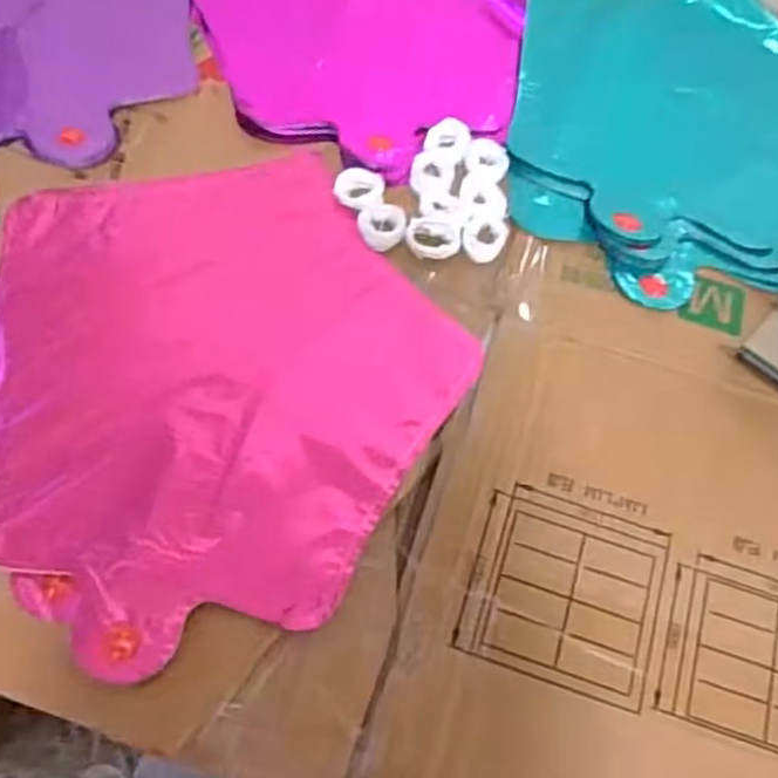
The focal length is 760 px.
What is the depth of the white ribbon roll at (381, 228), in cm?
41.1
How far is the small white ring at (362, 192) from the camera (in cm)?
42.1
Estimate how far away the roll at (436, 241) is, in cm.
41.5
